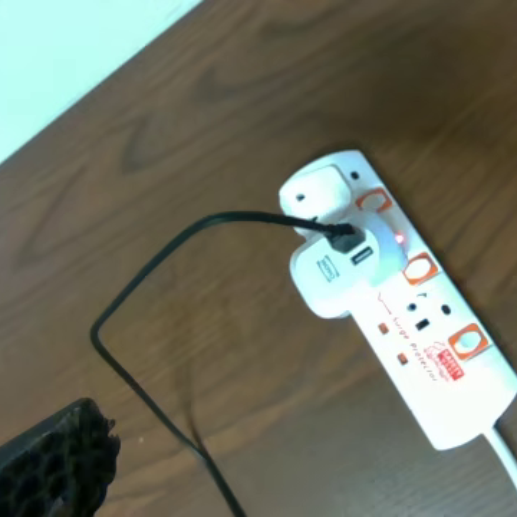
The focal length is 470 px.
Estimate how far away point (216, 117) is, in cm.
39.5
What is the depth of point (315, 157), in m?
0.363
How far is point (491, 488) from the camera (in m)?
0.289
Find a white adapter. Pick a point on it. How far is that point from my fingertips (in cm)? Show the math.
Where the fingertips would meet: at (323, 427), depth ≈ 9.5 cm
White adapter: at (368, 275), depth ≈ 28.0 cm
Ahead = object depth − fingertip depth = 28.0 − 9.5 = 18.5 cm
Right of the fingertips ≈ 2.6 cm
Down from the fingertips ≈ -2.4 cm
Straight-line distance = √(ahead² + right² + down²) = √(18.5² + 2.6² + (-2.4)²) = 18.8 cm
